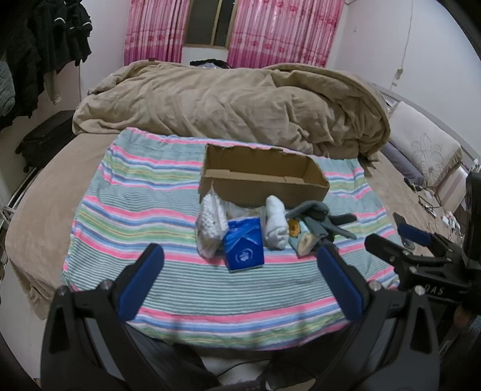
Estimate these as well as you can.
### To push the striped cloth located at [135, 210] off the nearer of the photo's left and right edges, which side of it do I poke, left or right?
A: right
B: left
A

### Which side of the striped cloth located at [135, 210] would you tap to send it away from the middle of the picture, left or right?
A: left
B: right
B

